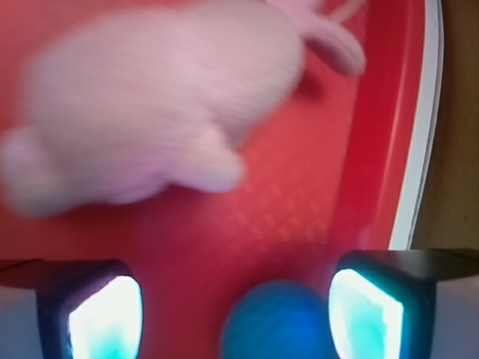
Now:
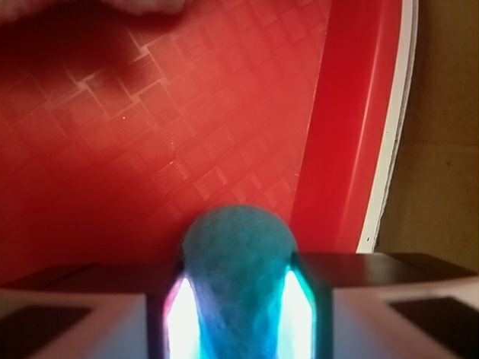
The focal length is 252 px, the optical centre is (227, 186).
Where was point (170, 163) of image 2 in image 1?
[230, 246]
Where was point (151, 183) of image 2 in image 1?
[217, 261]
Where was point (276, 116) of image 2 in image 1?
[307, 202]
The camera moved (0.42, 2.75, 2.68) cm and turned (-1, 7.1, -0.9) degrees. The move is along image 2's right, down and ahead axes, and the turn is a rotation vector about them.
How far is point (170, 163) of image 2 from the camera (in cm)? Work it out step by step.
In image 1: (230, 246)
Lens distortion: small
Without the rotation = (230, 246) rotated by (1, -7.1, 0.9) degrees = (198, 242)
Parallax in y = 242 − 163 = 79 px
Pixels from centre = 242 − 186 = 56 px
Depth = (focal length × move down − pixels from centre × move ahead) ÷ parallax = (252 × 2.75 − 56 × 2.68) ÷ 79 = (693 − 150.08) ÷ 79 = 542.92 ÷ 79 = 6.9 cm
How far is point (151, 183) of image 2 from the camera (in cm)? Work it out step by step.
In image 1: (217, 261)
Lens distortion: small
Without the rotation = (217, 261) rotated by (1, -7.1, 0.9) degrees = (184, 257)
Parallax in y = 257 − 183 = 74 px
Pixels from centre = 257 − 186 = 71 px
Depth = (focal length × move down − pixels from centre × move ahead) ÷ parallax = (252 × 2.75 − 71 × 2.68) ÷ 74 = (693 − 190.28) ÷ 74 = 502.72 ÷ 74 = 6.8 cm
